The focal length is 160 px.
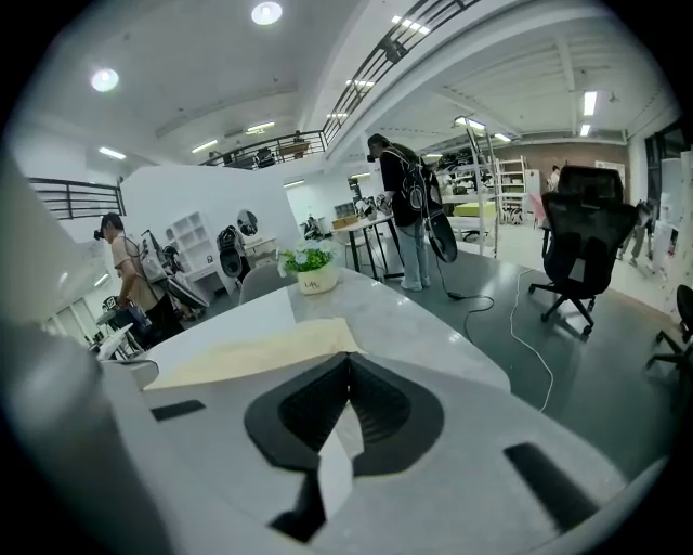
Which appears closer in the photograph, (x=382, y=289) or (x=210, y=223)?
(x=382, y=289)

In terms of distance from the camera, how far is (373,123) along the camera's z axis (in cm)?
248.4

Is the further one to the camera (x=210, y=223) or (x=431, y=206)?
(x=210, y=223)

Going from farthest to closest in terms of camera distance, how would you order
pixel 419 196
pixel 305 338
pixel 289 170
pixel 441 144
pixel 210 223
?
pixel 289 170 → pixel 210 223 → pixel 441 144 → pixel 419 196 → pixel 305 338

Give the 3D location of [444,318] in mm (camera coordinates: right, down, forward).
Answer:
(809, 390, 1218)

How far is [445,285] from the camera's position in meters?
1.605

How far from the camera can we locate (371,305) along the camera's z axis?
15.51 inches

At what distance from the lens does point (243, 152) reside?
4089 mm

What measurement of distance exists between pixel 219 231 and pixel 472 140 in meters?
4.638

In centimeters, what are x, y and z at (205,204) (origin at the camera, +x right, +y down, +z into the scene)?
(-308.9, -145.6, 275.0)

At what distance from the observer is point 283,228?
3.658 meters

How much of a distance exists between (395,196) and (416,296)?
3.211 feet

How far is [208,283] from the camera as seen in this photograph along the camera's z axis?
3155mm

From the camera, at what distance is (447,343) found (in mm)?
239

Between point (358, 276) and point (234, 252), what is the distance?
94.39 inches

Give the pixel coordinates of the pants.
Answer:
(261, 352)

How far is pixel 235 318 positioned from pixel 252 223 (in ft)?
11.619

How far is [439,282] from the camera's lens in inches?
66.43
